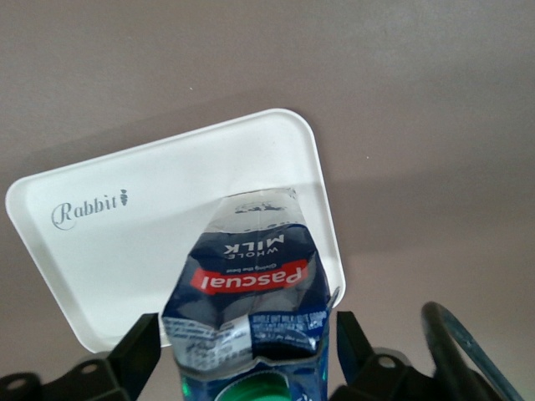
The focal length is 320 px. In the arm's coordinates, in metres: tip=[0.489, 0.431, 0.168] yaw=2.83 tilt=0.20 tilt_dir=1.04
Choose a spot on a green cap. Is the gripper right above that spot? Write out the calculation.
Green cap: pixel (266, 386)
Where the gripper would land: (248, 319)
Error right in the image ≈ 0.012 m
Error up in the image ≈ 0.003 m
Image right, in the arm's axes = (cos(yaw), sin(yaw)) = (cos(2.83), sin(2.83)) = (-0.952, 0.307)
Image up, in the arm's axes = (-sin(yaw), cos(yaw)) = (-0.307, -0.952)
Move = error right * image right + error up * image up = 0.012 * (-0.952, 0.307) + 0.003 * (-0.307, -0.952) = (-0.012, 0.001) m
Goal = tip + move = (0.489, 0.431) + (-0.012, 0.001) = (0.477, 0.432) m
Length of the move = sqrt((-0.012)^2 + 0.001^2) = 0.012 m
Lined up (within 0.02 m)? 0.012 < 0.02, so yes
